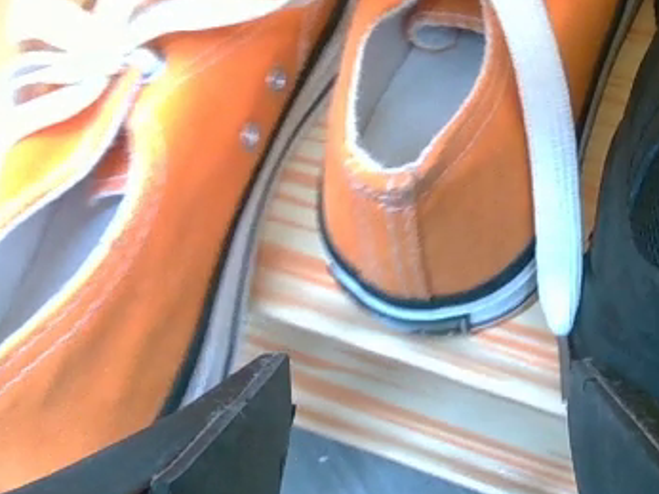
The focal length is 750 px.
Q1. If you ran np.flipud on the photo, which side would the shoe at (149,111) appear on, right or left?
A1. Left

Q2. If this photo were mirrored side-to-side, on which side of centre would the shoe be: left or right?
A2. Right

